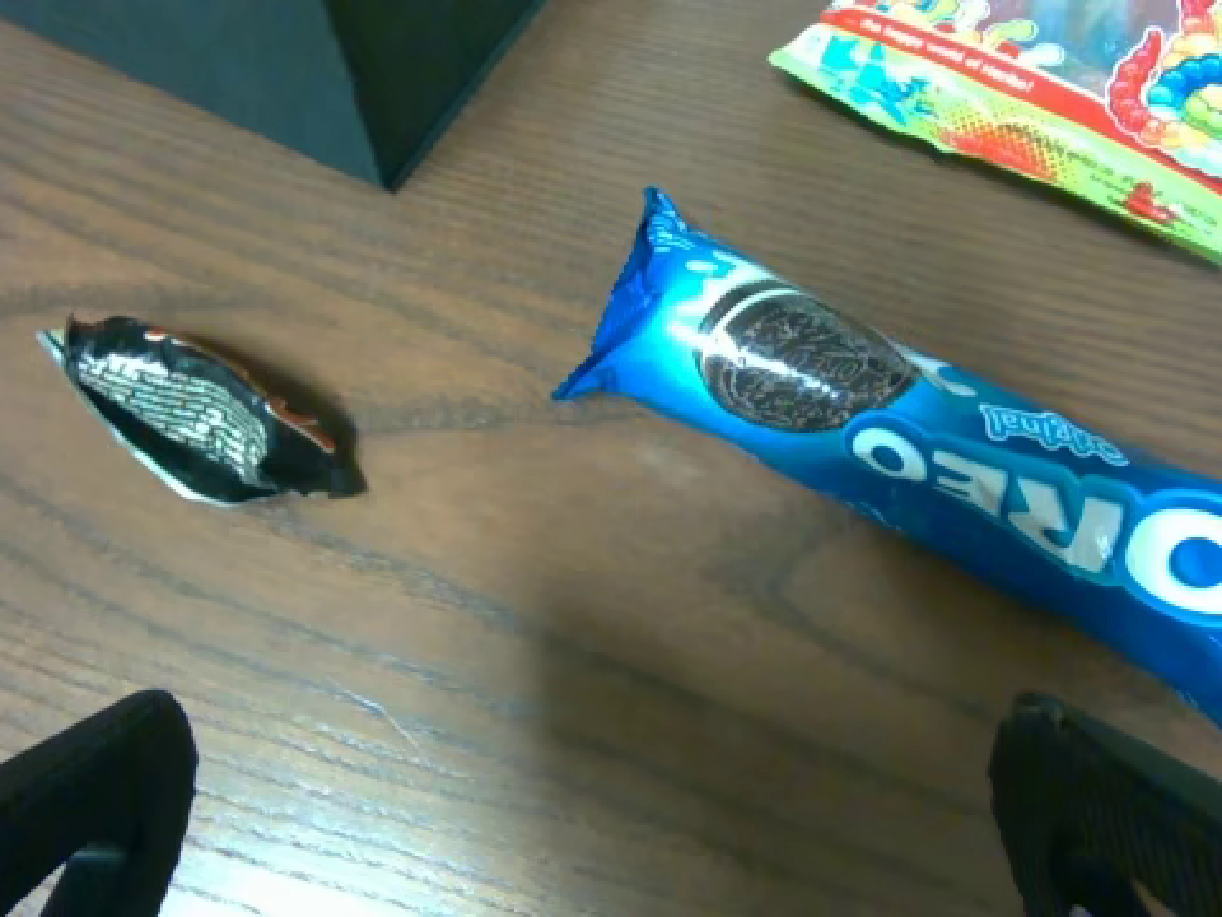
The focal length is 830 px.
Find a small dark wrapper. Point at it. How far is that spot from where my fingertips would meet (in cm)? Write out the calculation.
Where the fingertips would meet: pixel (586, 758), depth ≈ 9.5 cm
Small dark wrapper: pixel (215, 434), depth ≈ 19.0 cm
Forward = object depth - fingertip depth = 19.0 - 9.5 = 9.5 cm
Right of the fingertips ≈ -8.6 cm
Down from the fingertips ≈ -4.0 cm
Distance = √(forward² + right² + down²) = √(9.5² + (-8.6)² + (-4.0)²) = 13.4 cm
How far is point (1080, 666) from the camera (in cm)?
19.6
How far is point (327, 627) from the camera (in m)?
0.199
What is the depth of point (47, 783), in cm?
7.2
